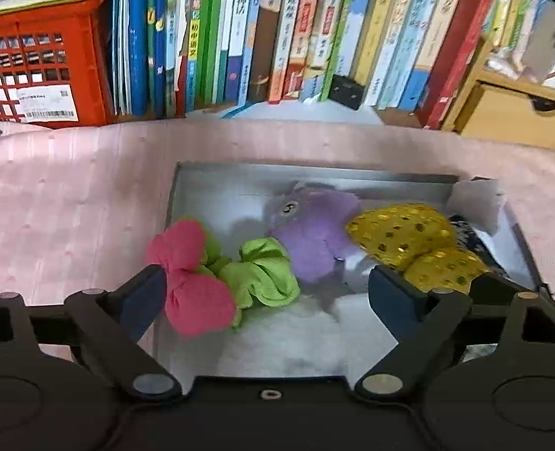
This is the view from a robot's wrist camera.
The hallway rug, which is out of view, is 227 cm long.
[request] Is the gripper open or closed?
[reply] It is open.
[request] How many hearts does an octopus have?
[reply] An octopus has three hearts.
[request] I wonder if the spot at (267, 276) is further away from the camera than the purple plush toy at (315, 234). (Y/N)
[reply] N
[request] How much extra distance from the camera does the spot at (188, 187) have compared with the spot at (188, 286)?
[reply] around 10.5 centimeters
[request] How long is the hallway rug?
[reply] 227 cm
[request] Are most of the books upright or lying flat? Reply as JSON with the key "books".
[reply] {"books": "upright"}
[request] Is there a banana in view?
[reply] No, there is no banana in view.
